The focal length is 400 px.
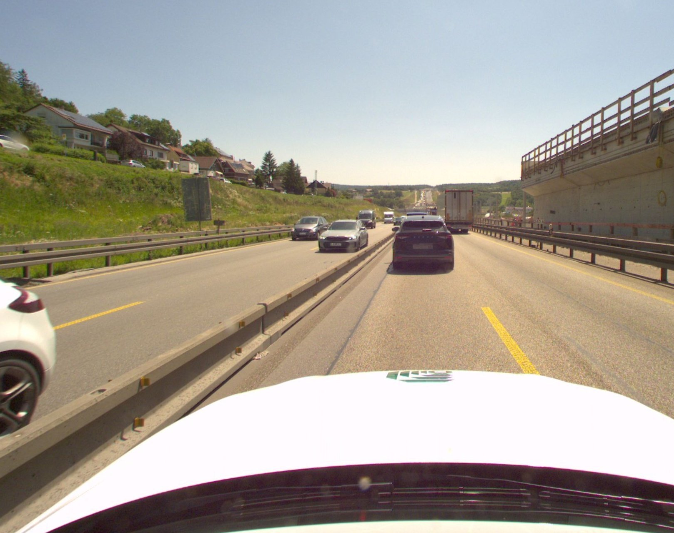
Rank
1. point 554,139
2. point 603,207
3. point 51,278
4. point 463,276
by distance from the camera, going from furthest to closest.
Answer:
1. point 554,139
2. point 603,207
3. point 463,276
4. point 51,278

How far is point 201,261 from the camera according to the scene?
52.8ft

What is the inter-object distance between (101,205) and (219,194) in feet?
87.7

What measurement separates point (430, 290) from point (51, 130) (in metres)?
87.1

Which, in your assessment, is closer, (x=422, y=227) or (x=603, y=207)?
(x=422, y=227)

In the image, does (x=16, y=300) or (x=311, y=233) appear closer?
(x=16, y=300)

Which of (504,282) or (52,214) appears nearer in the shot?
(504,282)

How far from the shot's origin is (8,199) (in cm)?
3074

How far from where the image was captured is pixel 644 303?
6.31m

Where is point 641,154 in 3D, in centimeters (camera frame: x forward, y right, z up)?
(1340, 1178, 420)

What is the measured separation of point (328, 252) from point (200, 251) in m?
5.94

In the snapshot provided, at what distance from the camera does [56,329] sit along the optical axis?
3709mm

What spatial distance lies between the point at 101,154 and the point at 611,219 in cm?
7813

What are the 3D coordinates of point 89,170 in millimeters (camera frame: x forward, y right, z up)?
(46644, -24860, 10089)

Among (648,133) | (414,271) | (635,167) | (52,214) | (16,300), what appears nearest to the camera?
(16,300)

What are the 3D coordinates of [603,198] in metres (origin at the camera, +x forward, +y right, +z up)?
(18.84, 14.05, 3.39)

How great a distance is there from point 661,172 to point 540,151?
13167 millimetres

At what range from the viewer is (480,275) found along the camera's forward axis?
33.5ft

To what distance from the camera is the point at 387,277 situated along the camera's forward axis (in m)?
10.7

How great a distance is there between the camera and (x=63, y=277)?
3.98m

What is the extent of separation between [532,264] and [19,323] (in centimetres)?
1225

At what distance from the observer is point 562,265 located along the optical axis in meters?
11.6

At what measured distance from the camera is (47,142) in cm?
6955
